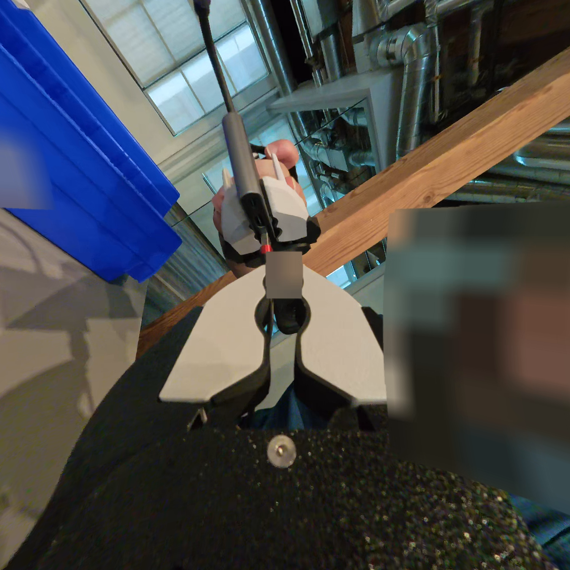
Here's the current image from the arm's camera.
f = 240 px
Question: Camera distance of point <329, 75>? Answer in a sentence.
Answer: From the viewpoint of this photo, point <329, 75> is 2882 millimeters away.

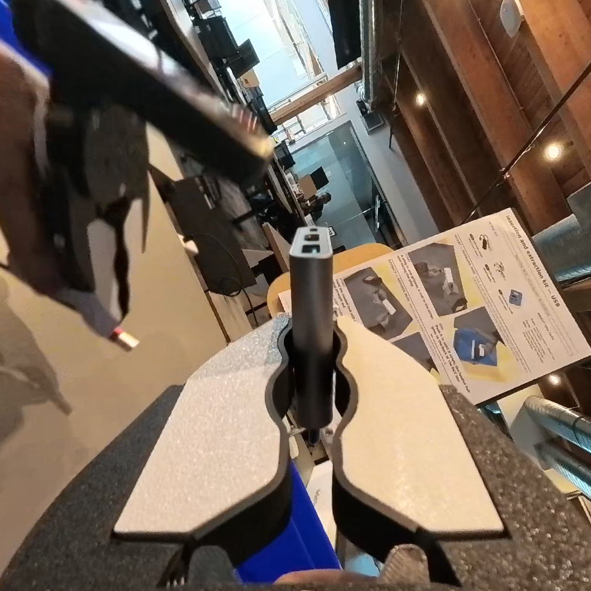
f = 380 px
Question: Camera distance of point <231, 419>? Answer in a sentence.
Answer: From the viewpoint of this photo, point <231, 419> is 83 millimeters away.

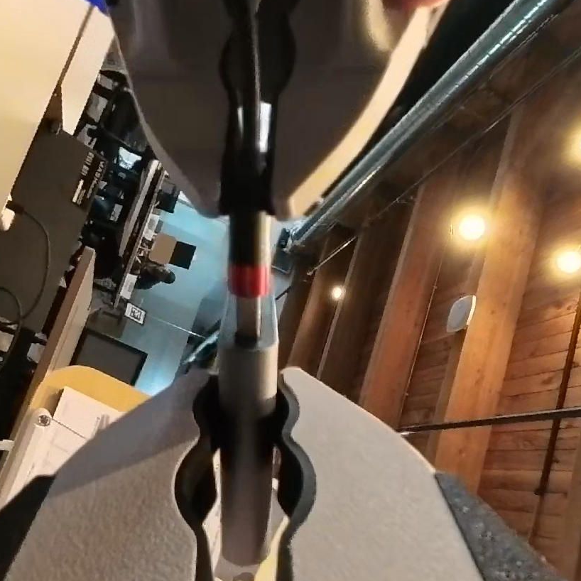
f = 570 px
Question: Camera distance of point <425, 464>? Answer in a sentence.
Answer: From the viewpoint of this photo, point <425, 464> is 93 millimeters away.

